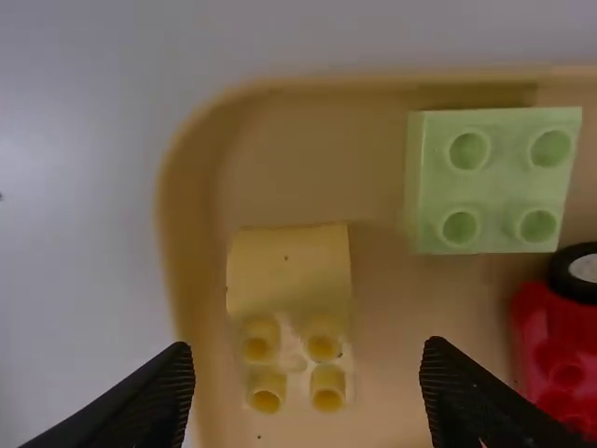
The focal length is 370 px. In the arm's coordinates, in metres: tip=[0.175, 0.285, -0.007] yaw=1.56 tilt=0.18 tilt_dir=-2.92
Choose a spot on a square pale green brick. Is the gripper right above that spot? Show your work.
Square pale green brick: at (497, 182)
Where the gripper would land: (308, 359)
Offset right in the image ≈ 0.041 m
Offset up in the image ≈ 0.046 m
Image right, in the arm's axes = (cos(yaw), sin(yaw)) = (cos(1.56), sin(1.56)) = (0.011, 1.000)
Image up, in the arm's axes = (-sin(yaw), cos(yaw)) = (-1.000, 0.011)
Move = offset right × image right + offset up × image up = 0.041 × (0.011, 1.000) + 0.046 × (-1.000, 0.011) = (-0.046, 0.042) m
Goal = tip + move = (0.175, 0.285) + (-0.046, 0.042) = (0.129, 0.327) m
Length of the move = √((-0.046)² + 0.042²) = 0.062 m
Lined up (within 0.02 m)? 0.062 ≥ 0.02, so no
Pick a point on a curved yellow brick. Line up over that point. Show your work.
Curved yellow brick: at (288, 270)
Where the gripper would land: (308, 359)
Offset right in the image ≈ -0.005 m
Offset up in the image ≈ 0.024 m
Image right, in the arm's axes = (cos(yaw), sin(yaw)) = (cos(1.56), sin(1.56)) = (0.011, 1.000)
Image up, in the arm's axes = (-sin(yaw), cos(yaw)) = (-1.000, 0.011)
Move = offset right × image right + offset up × image up = -0.005 × (0.011, 1.000) + 0.024 × (-1.000, 0.011) = (-0.024, -0.005) m
Goal = tip + move = (0.175, 0.285) + (-0.024, -0.005) = (0.151, 0.280) m
Length of the move = √((-0.024)² + (-0.005)²) = 0.025 m
Lined up before the move (within 0.02 m)? 0.025 ≥ 0.02, so no
